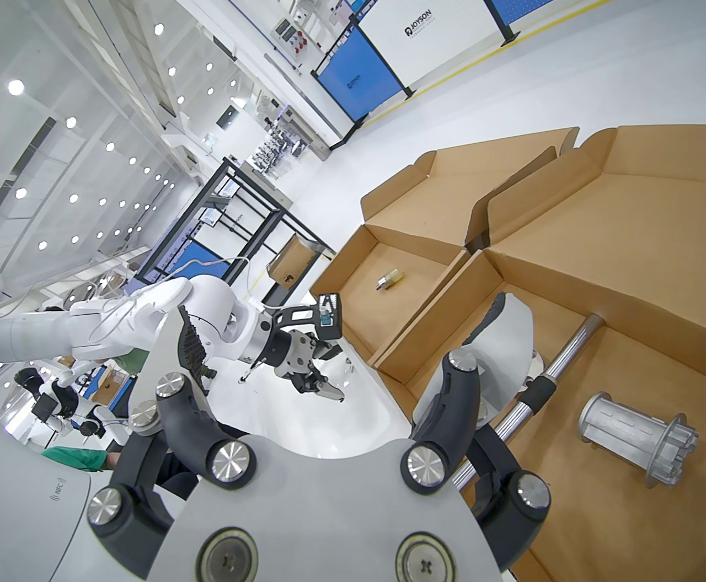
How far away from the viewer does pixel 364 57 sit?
3.224 meters

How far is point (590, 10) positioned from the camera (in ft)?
5.096

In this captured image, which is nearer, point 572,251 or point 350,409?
point 572,251

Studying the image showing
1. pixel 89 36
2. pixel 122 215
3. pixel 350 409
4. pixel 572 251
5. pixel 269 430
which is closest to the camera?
pixel 572 251

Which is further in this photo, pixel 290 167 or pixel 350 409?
pixel 290 167

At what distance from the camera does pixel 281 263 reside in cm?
145.0

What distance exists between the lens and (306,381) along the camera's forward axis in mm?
397

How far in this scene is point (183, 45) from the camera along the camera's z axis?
3.933m

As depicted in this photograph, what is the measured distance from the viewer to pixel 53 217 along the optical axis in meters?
3.578

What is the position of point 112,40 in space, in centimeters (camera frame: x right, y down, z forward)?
(-261.9, -266.1, 285.2)

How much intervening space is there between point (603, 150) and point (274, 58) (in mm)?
3864

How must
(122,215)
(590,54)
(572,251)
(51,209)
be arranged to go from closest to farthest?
(572,251) → (590,54) → (51,209) → (122,215)

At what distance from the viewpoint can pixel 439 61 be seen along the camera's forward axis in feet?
9.112

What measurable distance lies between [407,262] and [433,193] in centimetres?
15.2

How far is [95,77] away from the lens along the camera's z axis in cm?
304.3

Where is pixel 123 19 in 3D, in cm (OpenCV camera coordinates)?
(-250.2, -291.7, 282.9)

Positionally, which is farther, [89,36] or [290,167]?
[290,167]

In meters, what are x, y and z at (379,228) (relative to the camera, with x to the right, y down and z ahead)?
(0.085, -0.093, 0.586)

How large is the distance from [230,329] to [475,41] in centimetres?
340.0

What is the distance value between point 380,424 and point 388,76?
13.021 ft

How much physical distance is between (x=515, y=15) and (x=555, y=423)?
10.907 ft

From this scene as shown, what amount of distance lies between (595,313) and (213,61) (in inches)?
234.20

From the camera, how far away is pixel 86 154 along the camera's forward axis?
139.74 inches
